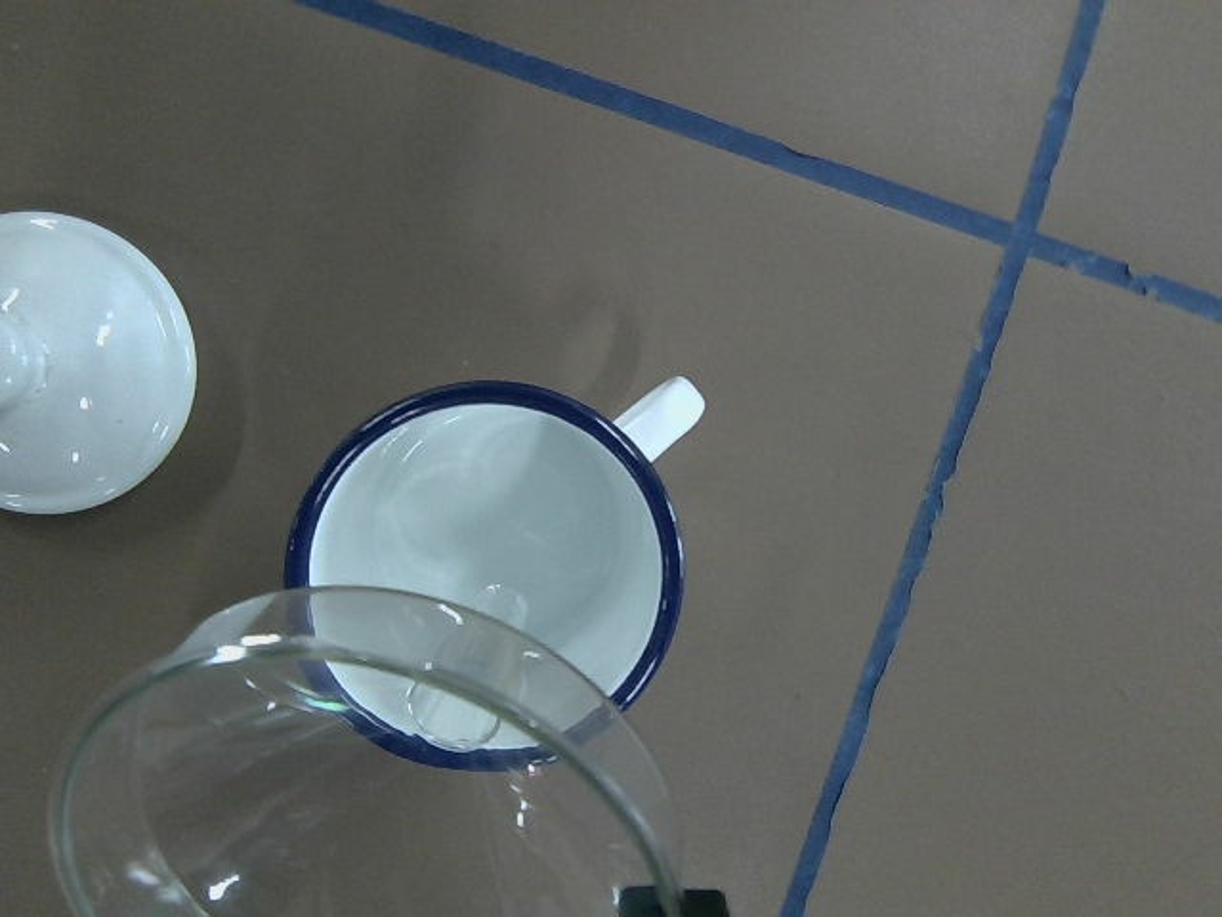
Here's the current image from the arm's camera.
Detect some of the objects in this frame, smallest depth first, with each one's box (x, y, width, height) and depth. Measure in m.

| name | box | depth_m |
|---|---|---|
| white lid | [0, 212, 197, 302] | 0.321 |
| white enamel mug | [284, 376, 421, 390] | 0.339 |

